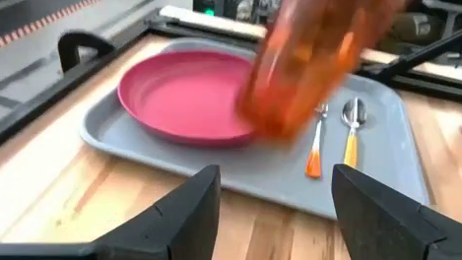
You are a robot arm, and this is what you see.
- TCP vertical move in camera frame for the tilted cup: Up.
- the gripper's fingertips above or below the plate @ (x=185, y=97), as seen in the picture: Below.
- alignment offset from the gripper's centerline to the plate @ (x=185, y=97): Left by 12cm and down by 8cm.
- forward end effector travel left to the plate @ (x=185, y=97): 40cm.
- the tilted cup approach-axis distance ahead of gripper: 15cm.
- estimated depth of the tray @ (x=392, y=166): 45cm.
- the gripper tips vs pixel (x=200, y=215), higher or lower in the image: Higher.
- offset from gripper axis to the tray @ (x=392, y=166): Right by 19cm and down by 15cm.
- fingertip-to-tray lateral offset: Right by 19cm.
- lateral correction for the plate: Left by 12cm.
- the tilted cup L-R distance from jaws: Right by 5cm.
